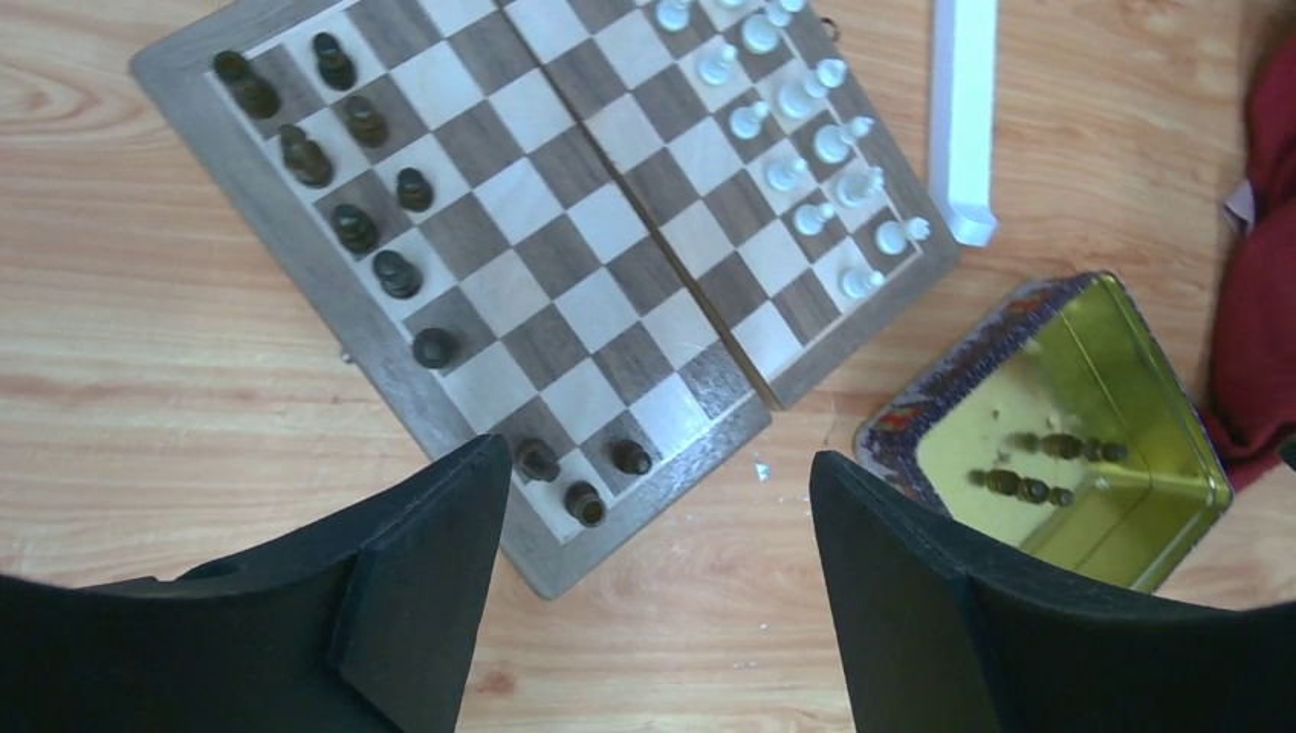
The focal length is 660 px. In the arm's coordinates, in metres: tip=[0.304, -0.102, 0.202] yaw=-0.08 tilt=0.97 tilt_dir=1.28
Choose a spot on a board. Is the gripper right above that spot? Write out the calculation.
Board: at (535, 290)
Going straight down, the gripper lands at: (559, 433)
Offset right in the picture: about -0.013 m
Offset up in the picture: about 0.066 m
Picture right, in the arm's axes = (cos(yaw), sin(yaw)) = (cos(-0.08), sin(-0.08)) = (0.997, -0.080)
Picture up, in the arm's axes = (-sin(yaw), cos(yaw)) = (0.080, 0.997)
Move = offset right * picture right + offset up * picture up = -0.013 * (0.997, -0.080) + 0.066 * (0.080, 0.997) = (-0.008, 0.067) m
Goal = tip + move = (0.304, -0.102) + (-0.008, 0.067) = (0.296, -0.035) m
Length of the move = sqrt((-0.008)^2 + 0.067^2) = 0.067 m
Lined up (within 0.02 m)? 0.067 >= 0.02, so no
